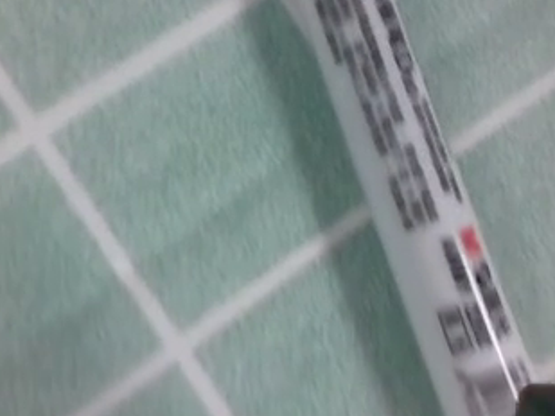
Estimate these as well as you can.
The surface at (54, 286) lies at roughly 0.159 m from the camera.
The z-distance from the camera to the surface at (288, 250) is 0.172 m.
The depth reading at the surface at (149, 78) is 0.168 m.
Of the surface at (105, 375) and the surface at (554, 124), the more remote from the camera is the surface at (554, 124).
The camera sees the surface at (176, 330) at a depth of 0.164 m.
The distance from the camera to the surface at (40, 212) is 0.160 m.
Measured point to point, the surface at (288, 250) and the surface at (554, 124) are 0.052 m apart.
